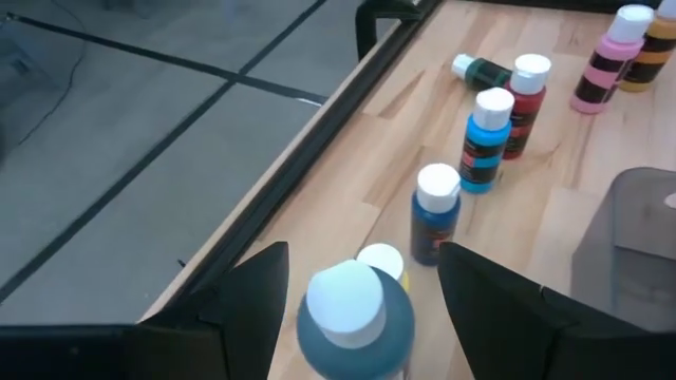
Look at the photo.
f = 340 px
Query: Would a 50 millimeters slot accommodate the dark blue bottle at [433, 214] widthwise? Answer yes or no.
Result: Yes
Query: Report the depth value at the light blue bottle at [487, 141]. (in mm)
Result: 272 millimeters
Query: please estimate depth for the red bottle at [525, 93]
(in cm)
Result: 28 centimeters
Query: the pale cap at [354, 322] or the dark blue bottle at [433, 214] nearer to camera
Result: The pale cap
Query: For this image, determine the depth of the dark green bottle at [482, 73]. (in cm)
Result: 38 centimeters
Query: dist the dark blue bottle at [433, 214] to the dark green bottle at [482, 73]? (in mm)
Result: 233 millimeters
